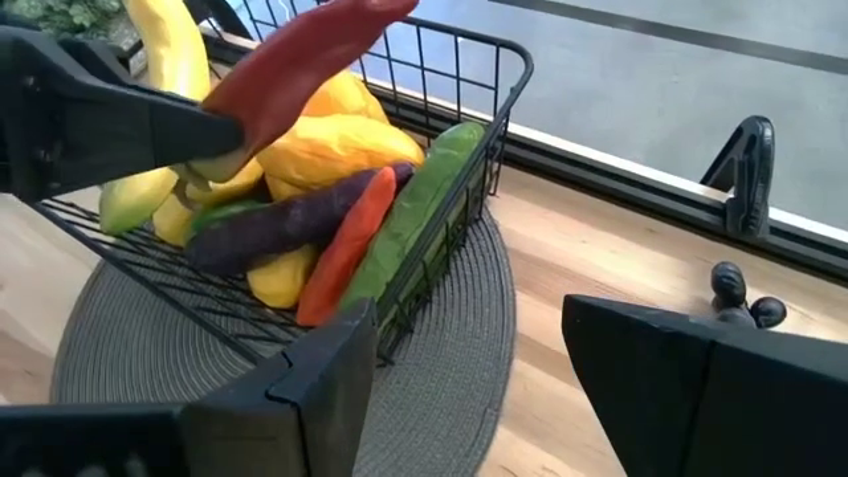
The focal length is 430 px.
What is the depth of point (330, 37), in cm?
18.7
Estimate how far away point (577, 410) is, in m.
0.28
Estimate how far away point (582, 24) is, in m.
1.62
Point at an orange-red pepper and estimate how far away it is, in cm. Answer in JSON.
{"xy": [347, 249], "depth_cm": 26.4}
